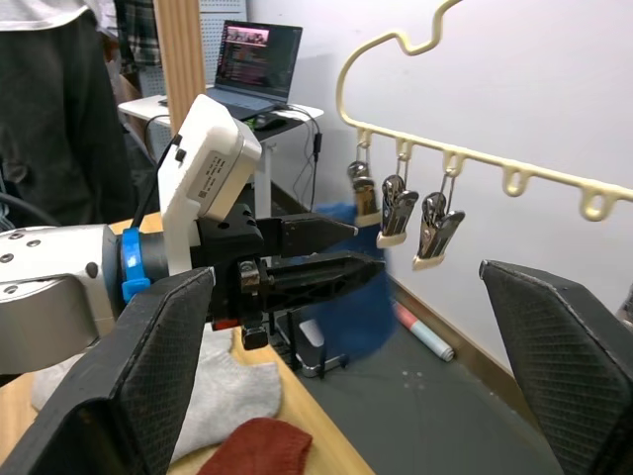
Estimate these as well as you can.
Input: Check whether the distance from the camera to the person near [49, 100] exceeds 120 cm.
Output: no
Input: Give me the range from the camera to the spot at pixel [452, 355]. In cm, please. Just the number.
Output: 119.7
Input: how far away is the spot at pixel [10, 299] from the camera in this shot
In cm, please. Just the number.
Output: 14.1
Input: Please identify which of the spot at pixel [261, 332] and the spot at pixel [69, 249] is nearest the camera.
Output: spot at pixel [69, 249]
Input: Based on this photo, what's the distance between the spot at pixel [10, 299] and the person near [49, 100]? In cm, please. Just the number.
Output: 103.2
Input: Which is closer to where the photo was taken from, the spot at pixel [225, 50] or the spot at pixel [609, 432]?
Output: spot at pixel [609, 432]
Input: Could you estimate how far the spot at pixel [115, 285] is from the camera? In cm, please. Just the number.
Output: 17.1
